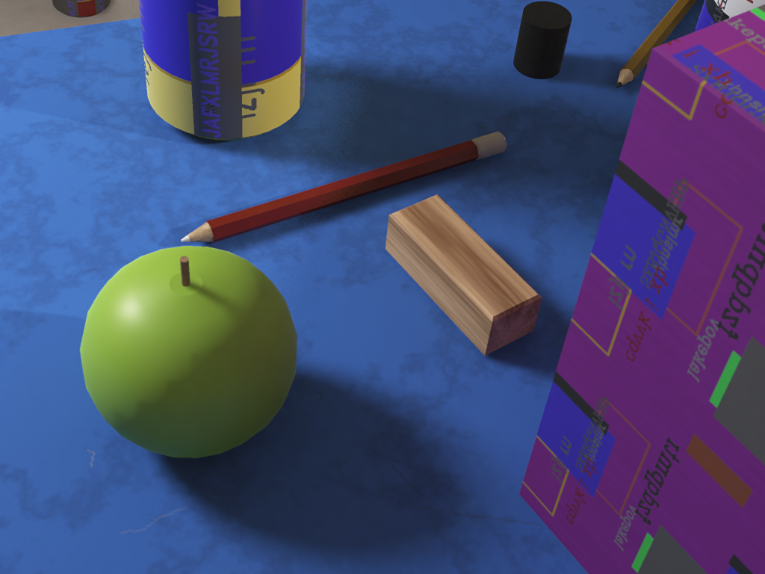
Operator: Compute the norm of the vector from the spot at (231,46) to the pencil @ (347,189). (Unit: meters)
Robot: Roughly 0.070 m.
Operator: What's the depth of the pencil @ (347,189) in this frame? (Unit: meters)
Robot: It's about 0.442 m away.
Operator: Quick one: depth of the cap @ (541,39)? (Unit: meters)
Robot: It's about 0.498 m away.
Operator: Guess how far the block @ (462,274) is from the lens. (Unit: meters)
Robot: The camera is 0.397 m from the block @ (462,274).
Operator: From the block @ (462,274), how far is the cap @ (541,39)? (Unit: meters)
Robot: Roughly 0.151 m in a straight line.
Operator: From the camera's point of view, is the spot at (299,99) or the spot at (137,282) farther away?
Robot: The more distant is the spot at (299,99).
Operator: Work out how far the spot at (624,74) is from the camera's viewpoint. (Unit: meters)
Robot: 0.510 m or so.
